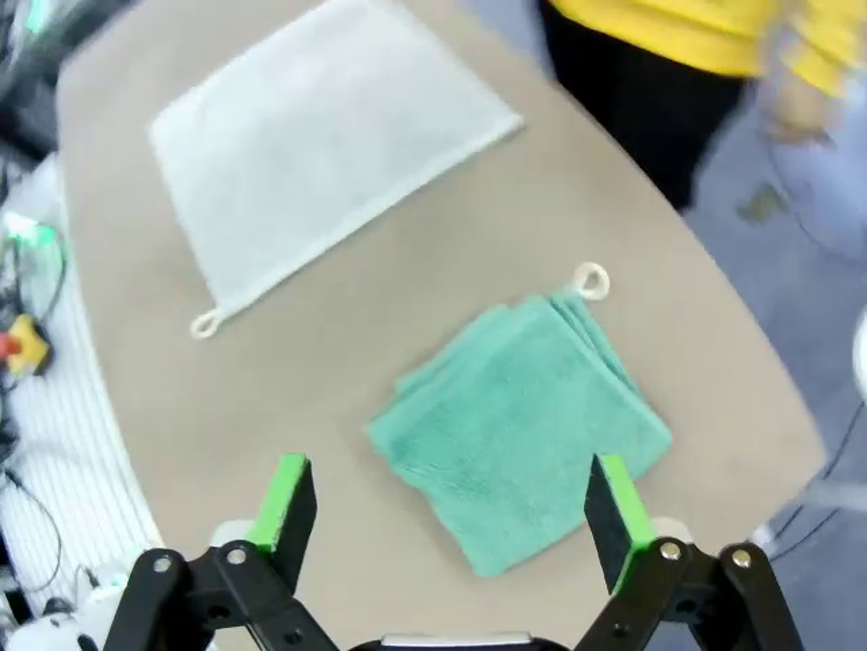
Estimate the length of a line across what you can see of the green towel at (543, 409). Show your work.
Physical span ≈ 19.2 cm
Edges: (429, 499), (615, 354)
Span in the image = sqrt((615 - 429)^2 + (499 - 354)^2) = 236 px
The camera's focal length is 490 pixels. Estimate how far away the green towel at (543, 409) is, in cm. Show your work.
Distance from the camera = focal length * physical span / span in the image = 490 * 19.2 / 236 = 39.9 cm
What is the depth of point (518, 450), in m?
0.371
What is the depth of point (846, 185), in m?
1.202
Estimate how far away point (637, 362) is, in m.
0.396
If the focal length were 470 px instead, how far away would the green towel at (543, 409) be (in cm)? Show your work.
Distance from the camera = focal length * physical span / span in the image = 470 * 19.2 / 236 = 38.2 cm
